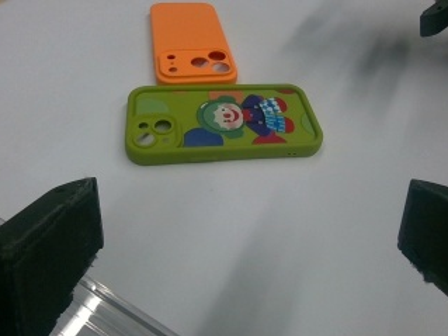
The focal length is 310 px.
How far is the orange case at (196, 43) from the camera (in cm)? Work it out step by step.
Actual size: about 7.2 cm
Opposite edges: (152, 43), (226, 43)
Apparent size = 226 - 152 = 74 px
Distance from the camera = focal length * actual size / apparent size = 310 * 7.2 / 74 = 30.2 cm
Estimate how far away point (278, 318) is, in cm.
15.9
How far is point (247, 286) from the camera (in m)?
0.17
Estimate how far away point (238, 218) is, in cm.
19.3
